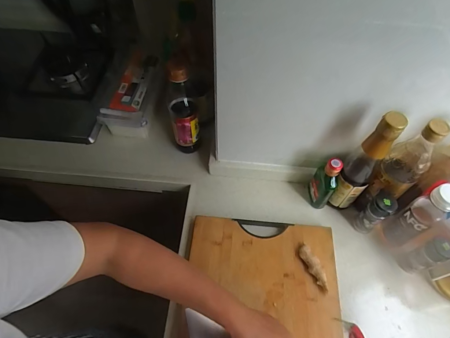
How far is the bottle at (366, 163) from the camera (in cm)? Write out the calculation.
Edge pixels: (397, 111), (334, 207)
Physical size ≈ 20.5 cm
Size in pixels = √((397 - 334)² + (207 - 111)²) = 115 px
Focal length ≈ 290 px
Depth = focal length · physical size / size in pixels = 290 · 20.5 / 115 = 51.7 cm
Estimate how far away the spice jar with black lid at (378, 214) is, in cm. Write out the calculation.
Edge pixels: (356, 230), (392, 197)
Physical size ≈ 9.5 cm
Size in pixels = √((392 - 356)² + (230 - 197)²) = 49 px
Depth = focal length · physical size / size in pixels = 290 · 9.5 / 49 = 56.2 cm
